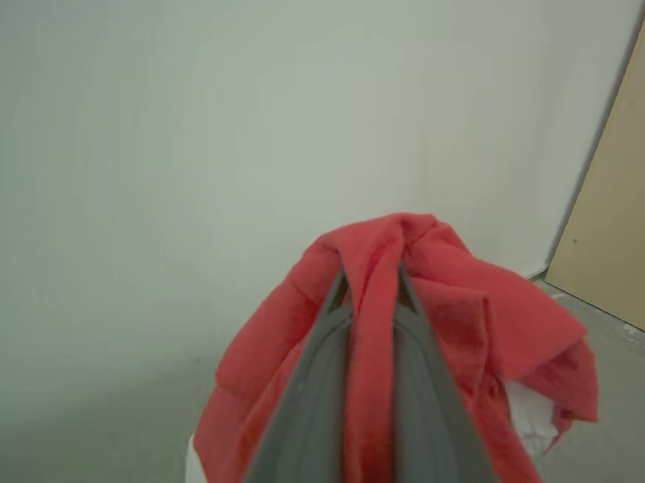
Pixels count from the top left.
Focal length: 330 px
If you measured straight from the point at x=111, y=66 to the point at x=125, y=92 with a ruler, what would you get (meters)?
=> 0.023
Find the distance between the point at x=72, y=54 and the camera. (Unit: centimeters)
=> 29.2
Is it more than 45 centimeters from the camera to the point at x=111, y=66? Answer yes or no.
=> No.
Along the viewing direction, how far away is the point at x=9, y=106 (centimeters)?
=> 28.8
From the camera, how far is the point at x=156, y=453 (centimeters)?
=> 32.2
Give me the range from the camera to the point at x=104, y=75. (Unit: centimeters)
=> 30.6
